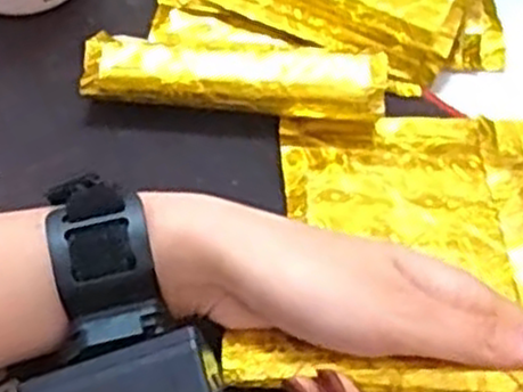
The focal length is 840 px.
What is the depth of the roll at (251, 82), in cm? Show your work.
Opposite edges: (82, 67), (384, 89)
Actual size ≈ 15.5 cm
Apparent size = √((384 - 82)² + (89 - 67)²) = 303 px
Depth = focal length · actual size / apparent size = 840 · 15.5 / 303 = 43.0 cm
